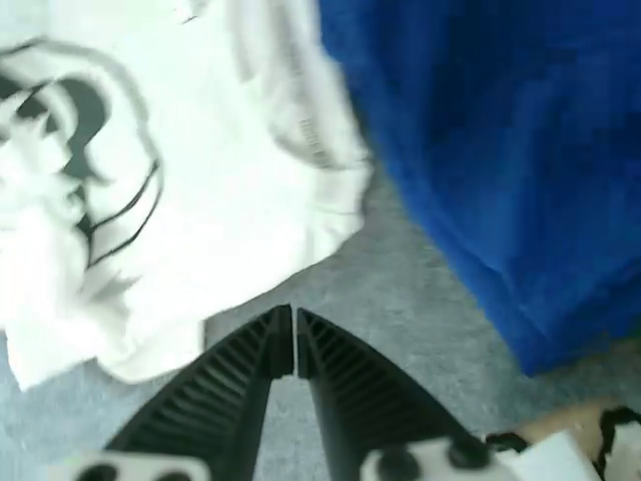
<question>Give me the depth of the spot at (217, 254). Use a full sentence.</question>
<answer>The spot at (217, 254) appears at a camera distance of 8.6 in.</answer>
<question>The spot at (493, 391) — depth? Use a full sentence.</question>
<answer>The camera is separated from the spot at (493, 391) by 8.6 in.</answer>
<question>If you measured from the camera, would the spot at (120, 347) or the spot at (554, 201) be closer? Use a full sentence.</question>
<answer>Of the spot at (554, 201) and the spot at (120, 347), the one nearer the lens is the spot at (554, 201).</answer>
<question>Work out how far the spot at (453, 393) is from the camera's viewpoint. Use a full sentence.</question>
<answer>The camera sees the spot at (453, 393) at a depth of 8.7 in.</answer>
